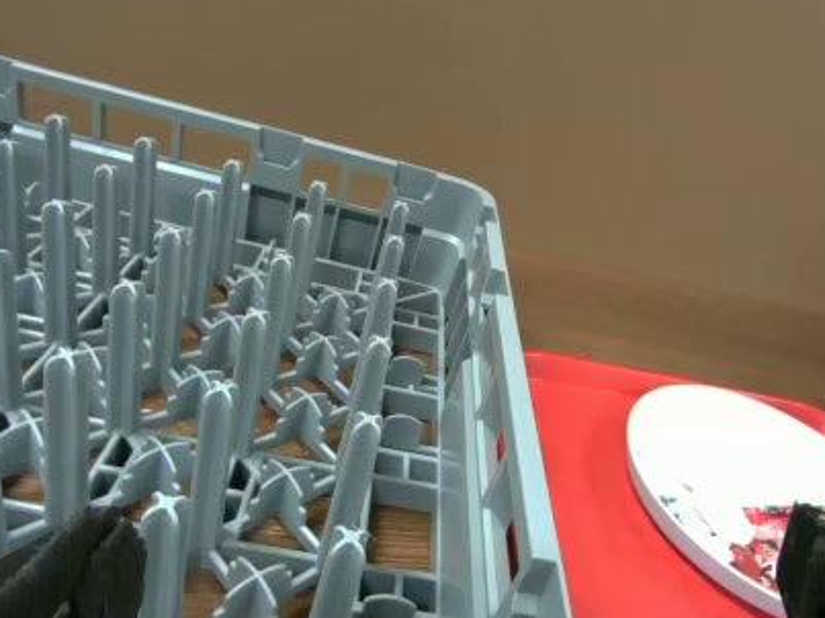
How far are the gripper fingertips from the plate @ (x=768, y=490)? No need to be exact. ~36 cm
